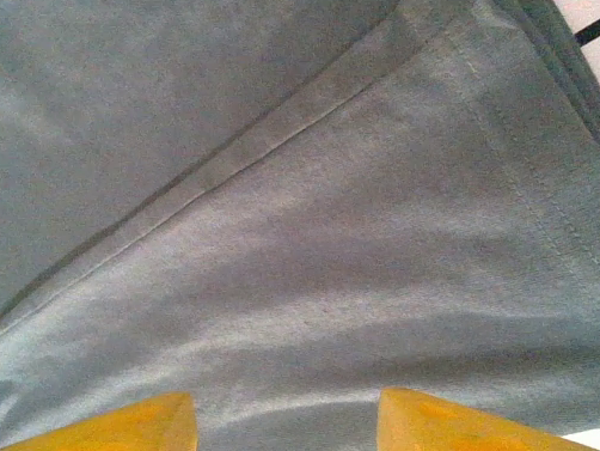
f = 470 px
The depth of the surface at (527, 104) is 137 mm.
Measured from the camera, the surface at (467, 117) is 143 mm away.
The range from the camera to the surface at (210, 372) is 192 mm.
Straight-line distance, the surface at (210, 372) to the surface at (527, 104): 149 mm.
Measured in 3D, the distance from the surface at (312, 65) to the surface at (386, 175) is 44 mm.
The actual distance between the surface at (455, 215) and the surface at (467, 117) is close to 29 mm.
